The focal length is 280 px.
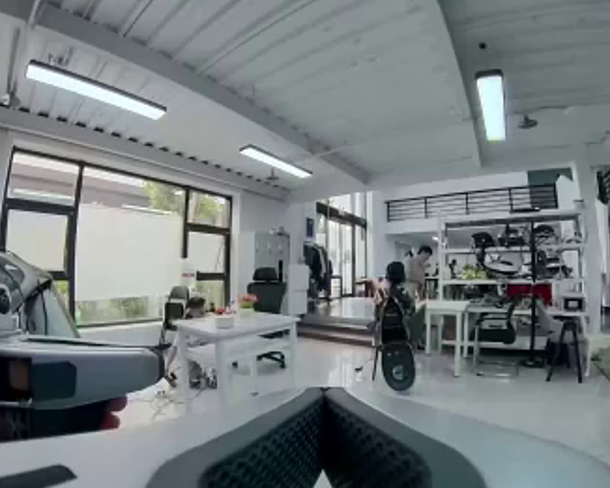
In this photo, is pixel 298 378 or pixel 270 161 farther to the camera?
pixel 270 161

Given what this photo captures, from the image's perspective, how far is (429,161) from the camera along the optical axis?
420.5 centimetres

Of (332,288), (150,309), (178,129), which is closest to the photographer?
(178,129)

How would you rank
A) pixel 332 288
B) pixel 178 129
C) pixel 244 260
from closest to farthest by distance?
pixel 178 129, pixel 244 260, pixel 332 288

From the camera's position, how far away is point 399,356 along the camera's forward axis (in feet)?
8.070

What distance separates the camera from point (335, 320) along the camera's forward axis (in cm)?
509.2

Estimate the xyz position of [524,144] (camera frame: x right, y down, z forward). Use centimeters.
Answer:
(308.9, -144.6, 322.2)

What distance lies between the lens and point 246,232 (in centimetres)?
496.2

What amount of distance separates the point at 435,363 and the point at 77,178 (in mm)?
5265

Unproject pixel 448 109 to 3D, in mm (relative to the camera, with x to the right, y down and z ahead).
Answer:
(1547, -1499, 2707)

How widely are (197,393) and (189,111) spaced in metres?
2.958

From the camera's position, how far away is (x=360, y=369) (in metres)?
3.129

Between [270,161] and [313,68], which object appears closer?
[313,68]

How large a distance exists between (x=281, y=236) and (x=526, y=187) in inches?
302.83

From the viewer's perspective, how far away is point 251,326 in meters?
1.936

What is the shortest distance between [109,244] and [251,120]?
2706mm

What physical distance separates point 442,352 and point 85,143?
551.6 centimetres

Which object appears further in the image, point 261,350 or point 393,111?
point 393,111

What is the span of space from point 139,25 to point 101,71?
757mm

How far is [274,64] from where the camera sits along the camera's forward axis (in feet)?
7.281

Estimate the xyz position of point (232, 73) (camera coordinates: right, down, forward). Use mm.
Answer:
(-668, -1541, 2329)

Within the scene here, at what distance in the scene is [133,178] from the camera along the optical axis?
3.953 m

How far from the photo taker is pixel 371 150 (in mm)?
3972
